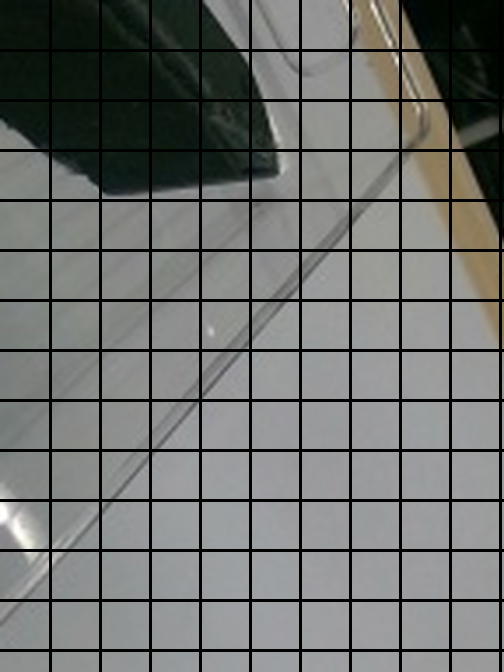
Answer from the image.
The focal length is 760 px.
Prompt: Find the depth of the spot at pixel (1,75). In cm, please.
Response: 7.1

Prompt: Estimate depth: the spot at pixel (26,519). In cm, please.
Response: 22.6

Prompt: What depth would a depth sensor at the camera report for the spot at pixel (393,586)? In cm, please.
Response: 34.6

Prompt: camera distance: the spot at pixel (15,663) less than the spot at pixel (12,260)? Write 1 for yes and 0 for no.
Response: 1

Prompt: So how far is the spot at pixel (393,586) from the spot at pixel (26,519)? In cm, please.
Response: 19.2

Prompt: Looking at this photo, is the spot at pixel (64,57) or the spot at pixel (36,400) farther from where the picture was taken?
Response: spot at pixel (36,400)

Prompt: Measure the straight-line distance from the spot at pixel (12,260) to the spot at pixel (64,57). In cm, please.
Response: 18.4

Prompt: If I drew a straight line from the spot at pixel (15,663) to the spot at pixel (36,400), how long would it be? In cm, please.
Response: 7.9

